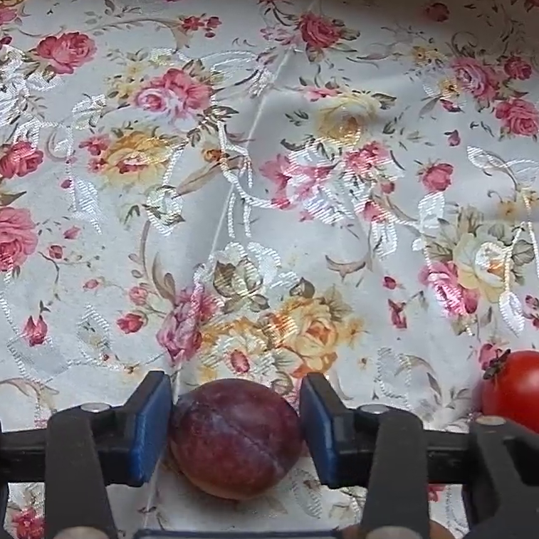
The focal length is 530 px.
**quick one: does the dark red plum move right or left to get to the red tomato at 527,394?**
right

**To get to the floral cloth at 164,152, what vertical direction in the photo does the red tomato at 527,394 need to move in?**
up

**Horizontally, relative to the floral cloth at 164,152, is the red tomato at 527,394 left or right in the picture?**
right

**To be at the floral cloth at 164,152, must the dark red plum go farther from the camera or closer to it?**
farther

